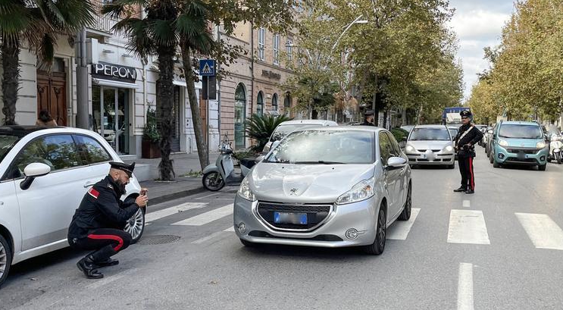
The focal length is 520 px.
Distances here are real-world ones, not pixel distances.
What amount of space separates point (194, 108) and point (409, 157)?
7.90 metres

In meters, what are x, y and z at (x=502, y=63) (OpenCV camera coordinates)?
(19.04, -7.91, 44.68)

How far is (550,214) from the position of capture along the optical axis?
9.30 meters

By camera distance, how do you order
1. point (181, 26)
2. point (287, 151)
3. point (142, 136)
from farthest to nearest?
point (142, 136)
point (181, 26)
point (287, 151)

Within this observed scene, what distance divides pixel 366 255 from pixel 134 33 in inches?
359

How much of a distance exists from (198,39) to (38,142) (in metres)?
7.69

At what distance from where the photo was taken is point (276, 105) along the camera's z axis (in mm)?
37791

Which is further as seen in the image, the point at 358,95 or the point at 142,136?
the point at 358,95

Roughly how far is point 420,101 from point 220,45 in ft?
140

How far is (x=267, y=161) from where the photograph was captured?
7001 millimetres

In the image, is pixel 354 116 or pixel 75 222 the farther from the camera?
pixel 354 116

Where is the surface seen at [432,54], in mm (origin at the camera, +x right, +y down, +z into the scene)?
(10217, -6776, 35179)

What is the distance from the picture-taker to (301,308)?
14.6ft

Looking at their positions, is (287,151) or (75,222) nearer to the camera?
(75,222)

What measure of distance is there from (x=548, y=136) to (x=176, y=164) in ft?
57.2

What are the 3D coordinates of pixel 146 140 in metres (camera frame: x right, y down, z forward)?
(-5.65, -0.61, 22.14)

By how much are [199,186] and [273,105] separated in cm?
2434

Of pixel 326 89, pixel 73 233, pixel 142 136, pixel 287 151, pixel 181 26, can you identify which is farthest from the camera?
pixel 326 89

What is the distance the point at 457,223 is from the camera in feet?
26.9

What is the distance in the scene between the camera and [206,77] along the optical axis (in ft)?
47.2

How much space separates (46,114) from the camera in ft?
37.2

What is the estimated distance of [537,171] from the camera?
60.9ft

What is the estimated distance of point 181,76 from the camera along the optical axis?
16.6m
